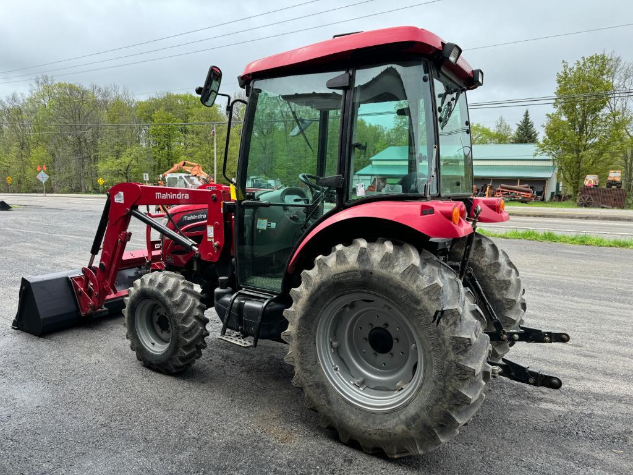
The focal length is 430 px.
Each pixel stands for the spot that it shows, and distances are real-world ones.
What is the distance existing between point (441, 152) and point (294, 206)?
116 cm

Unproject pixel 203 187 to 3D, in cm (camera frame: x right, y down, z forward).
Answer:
(-127, -56, 476)

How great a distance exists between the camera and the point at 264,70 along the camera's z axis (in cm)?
336

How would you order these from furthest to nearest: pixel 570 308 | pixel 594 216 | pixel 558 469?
pixel 594 216 > pixel 570 308 > pixel 558 469

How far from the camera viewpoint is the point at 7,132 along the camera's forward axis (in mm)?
47219

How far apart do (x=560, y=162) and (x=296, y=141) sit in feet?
114

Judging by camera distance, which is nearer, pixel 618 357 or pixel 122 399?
pixel 122 399

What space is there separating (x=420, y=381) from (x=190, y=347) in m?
2.03

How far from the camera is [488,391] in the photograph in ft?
11.5

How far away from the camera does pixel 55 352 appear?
427cm

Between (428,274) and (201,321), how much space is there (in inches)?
81.8

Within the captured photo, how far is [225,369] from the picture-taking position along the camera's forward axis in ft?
12.8

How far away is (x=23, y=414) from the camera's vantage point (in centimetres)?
311

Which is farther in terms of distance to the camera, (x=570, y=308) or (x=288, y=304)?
(x=570, y=308)

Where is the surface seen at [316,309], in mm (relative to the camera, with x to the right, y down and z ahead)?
(-2, 470, 2785)

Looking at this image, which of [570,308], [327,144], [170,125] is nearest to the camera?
[327,144]

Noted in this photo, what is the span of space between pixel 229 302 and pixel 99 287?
1.96 m

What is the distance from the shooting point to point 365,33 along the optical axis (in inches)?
109

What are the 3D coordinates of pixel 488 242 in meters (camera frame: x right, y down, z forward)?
(1.51, 0.04, 3.75)

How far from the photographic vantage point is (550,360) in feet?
13.6

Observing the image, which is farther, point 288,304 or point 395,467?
point 288,304

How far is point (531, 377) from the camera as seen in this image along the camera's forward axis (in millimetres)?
3008

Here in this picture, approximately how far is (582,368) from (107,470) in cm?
395
